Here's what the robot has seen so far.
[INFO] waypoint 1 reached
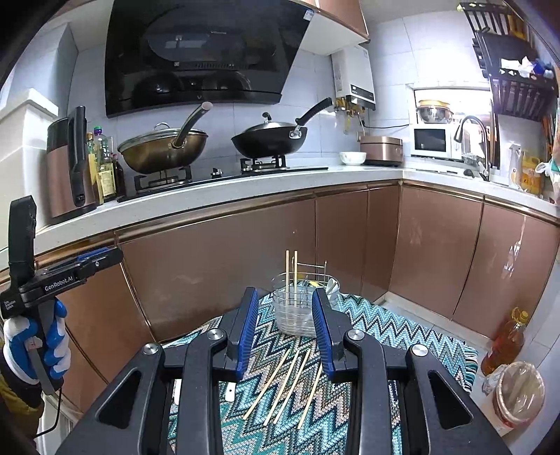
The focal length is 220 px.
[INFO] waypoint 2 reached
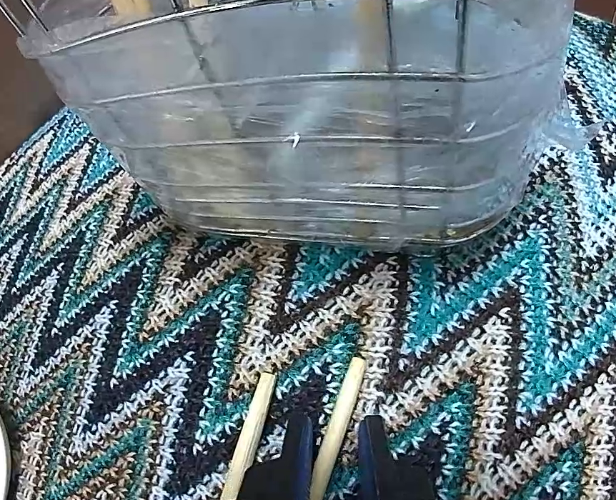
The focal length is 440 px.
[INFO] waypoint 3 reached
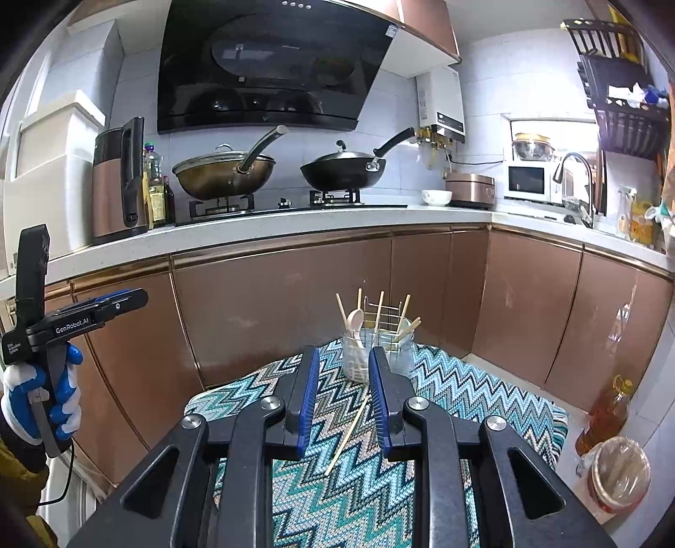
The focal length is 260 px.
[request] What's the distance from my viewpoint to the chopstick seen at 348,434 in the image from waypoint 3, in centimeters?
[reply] 39.3 cm
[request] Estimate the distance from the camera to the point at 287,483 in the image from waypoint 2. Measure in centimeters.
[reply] 8.5 cm
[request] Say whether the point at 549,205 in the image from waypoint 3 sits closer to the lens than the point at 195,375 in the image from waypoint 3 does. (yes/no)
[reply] No
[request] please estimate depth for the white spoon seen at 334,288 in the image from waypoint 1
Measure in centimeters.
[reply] 43.4 cm
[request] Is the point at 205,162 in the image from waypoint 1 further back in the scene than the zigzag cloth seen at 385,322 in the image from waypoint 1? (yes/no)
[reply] Yes
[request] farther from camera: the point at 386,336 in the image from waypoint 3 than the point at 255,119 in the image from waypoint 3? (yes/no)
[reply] No
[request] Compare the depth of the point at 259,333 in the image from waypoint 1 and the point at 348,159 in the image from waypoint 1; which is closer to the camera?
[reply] The point at 259,333 in the image from waypoint 1
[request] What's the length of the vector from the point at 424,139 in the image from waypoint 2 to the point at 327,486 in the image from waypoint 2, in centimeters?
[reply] 9.5 cm
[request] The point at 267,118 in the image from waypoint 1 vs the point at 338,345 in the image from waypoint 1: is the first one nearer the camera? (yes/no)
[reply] No
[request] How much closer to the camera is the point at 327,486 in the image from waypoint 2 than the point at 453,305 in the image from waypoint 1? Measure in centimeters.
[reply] 71.7 cm
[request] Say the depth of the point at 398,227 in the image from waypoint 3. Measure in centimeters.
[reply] 72.7 cm
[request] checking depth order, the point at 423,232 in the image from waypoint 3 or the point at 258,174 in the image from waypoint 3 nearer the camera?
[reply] The point at 258,174 in the image from waypoint 3
